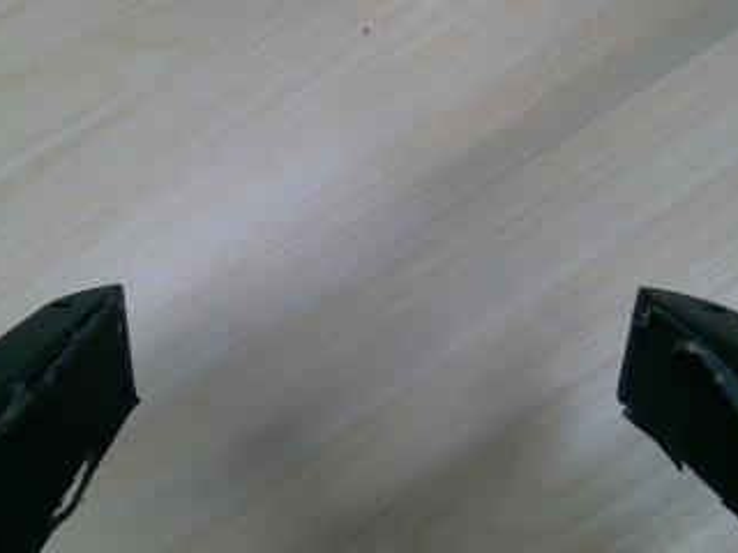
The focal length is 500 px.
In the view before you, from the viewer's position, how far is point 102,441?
81 mm

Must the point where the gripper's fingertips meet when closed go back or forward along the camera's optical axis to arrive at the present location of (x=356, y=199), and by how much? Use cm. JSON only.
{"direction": "forward", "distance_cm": 2.8}

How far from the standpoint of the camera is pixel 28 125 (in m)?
0.153

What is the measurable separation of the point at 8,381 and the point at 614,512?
125 millimetres

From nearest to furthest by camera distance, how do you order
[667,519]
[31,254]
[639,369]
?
1. [639,369]
2. [667,519]
3. [31,254]

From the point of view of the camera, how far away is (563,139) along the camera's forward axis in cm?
14.5

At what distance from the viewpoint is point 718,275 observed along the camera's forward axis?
133mm

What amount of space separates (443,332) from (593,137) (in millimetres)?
71

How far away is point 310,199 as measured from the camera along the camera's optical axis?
143 millimetres

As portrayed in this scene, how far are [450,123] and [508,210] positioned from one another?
1.24 inches

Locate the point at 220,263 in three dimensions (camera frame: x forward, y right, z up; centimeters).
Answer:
(13.8, -4.2, 0.4)

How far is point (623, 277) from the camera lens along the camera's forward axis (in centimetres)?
13.4

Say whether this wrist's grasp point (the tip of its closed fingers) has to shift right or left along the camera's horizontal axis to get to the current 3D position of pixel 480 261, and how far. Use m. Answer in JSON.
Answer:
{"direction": "right", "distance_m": 0.029}

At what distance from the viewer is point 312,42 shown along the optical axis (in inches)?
6.23

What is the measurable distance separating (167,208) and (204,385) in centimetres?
5.3

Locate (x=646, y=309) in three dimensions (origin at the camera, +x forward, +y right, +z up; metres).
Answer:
(0.082, 0.043, -0.005)

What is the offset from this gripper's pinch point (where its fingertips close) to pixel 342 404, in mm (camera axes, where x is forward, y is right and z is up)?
(13, -7, -25)

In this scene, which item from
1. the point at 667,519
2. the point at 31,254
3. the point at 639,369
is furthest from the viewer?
the point at 31,254

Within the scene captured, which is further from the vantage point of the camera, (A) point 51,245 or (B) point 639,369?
(A) point 51,245

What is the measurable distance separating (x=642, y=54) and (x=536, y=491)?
0.127 m

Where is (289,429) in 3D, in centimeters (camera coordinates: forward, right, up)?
(12.5, -2.0, -3.9)

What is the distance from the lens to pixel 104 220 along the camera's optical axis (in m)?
0.143

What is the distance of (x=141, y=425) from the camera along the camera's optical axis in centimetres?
12.6

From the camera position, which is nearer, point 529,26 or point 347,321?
point 347,321

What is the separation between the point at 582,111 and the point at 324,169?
0.249ft

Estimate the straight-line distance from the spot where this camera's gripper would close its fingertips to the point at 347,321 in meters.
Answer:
0.020
